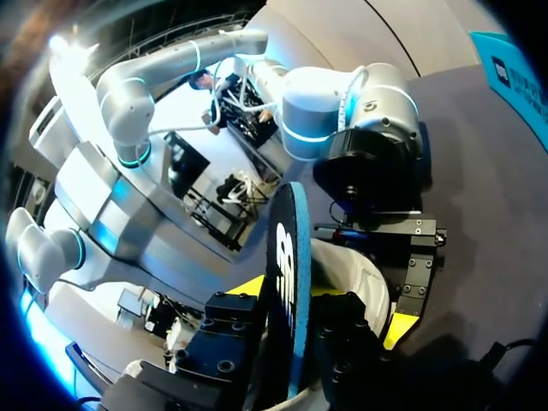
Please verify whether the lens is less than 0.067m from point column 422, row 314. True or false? false
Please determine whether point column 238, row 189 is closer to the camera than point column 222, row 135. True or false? true
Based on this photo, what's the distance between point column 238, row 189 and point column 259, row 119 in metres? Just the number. 1.17
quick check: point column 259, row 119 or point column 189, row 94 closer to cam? point column 259, row 119
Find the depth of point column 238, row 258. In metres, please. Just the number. 0.40
